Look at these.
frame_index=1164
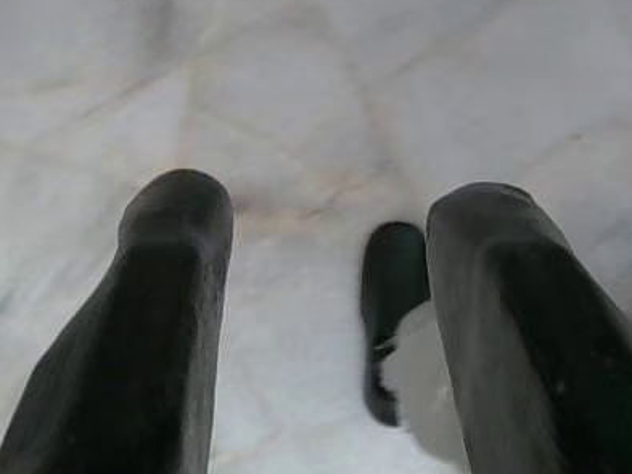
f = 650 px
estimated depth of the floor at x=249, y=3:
620 mm
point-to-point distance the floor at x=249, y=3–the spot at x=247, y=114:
109 mm
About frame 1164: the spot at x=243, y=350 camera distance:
641 mm
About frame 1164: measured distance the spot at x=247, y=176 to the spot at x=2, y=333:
297 mm
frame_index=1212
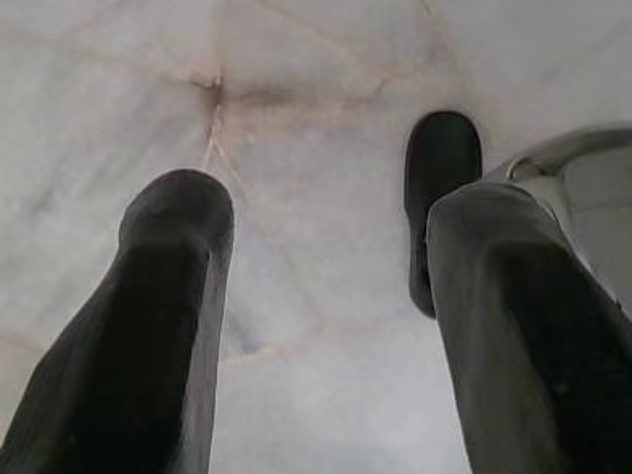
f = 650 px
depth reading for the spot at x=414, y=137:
597 mm
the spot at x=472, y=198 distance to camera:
97 mm
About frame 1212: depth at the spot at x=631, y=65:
572 mm
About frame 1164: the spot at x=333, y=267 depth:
632 mm
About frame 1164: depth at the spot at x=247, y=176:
631 mm
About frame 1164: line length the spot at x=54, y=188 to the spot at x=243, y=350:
250 mm
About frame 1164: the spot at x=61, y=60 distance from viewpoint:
631 mm
